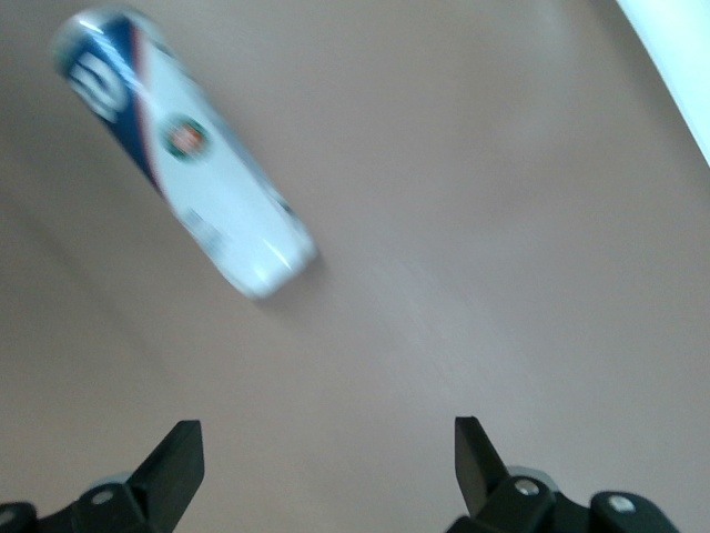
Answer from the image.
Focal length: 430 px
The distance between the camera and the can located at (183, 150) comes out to 29 centimetres.
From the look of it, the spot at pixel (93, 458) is 39 centimetres from the camera.
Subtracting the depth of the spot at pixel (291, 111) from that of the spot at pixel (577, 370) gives 6 centimetres.
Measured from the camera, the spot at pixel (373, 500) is 42 centimetres away.
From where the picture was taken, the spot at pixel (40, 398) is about 37 centimetres away.
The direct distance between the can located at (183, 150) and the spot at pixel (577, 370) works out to 40 centimetres.
